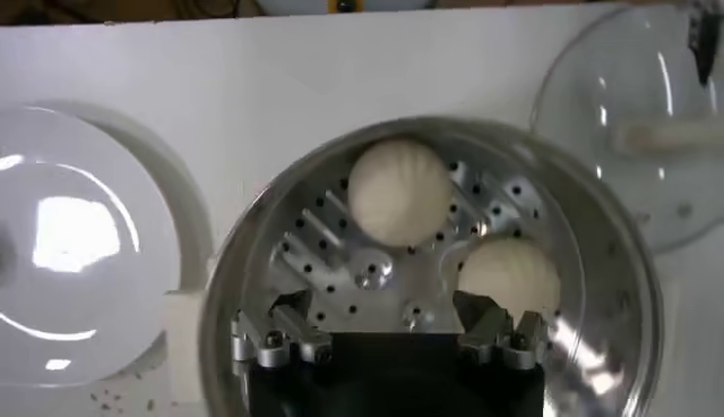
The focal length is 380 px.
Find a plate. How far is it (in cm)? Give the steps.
Pixel: (68, 243)
Edges: (90, 125), (90, 382)
Apparent span = 382 - 125 = 257 px
True span ≈ 29.7 cm
Distance = focal length · true span / apparent span = 380 · 29.7 / 257 = 43.9 cm
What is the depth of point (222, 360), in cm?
24.9
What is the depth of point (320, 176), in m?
0.286
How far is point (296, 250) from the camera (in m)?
0.297
